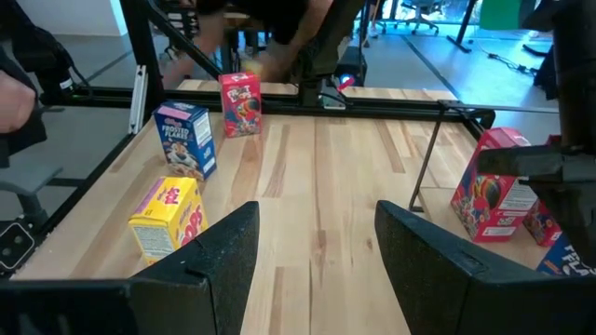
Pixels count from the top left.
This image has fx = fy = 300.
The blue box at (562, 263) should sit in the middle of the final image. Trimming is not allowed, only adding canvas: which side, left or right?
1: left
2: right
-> 2
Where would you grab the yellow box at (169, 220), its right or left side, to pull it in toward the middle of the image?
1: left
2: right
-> 2
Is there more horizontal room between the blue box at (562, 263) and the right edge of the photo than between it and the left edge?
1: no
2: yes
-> 1
